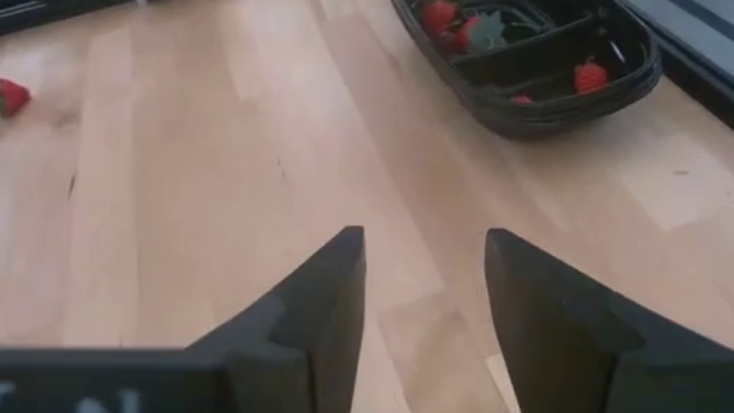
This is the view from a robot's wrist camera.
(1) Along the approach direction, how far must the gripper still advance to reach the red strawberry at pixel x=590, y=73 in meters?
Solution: Roughly 0.292 m
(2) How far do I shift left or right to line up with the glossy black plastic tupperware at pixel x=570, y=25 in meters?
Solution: Right 0.139 m
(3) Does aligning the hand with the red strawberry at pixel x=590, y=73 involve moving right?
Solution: Yes
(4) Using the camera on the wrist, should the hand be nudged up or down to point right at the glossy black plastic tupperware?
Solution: Up
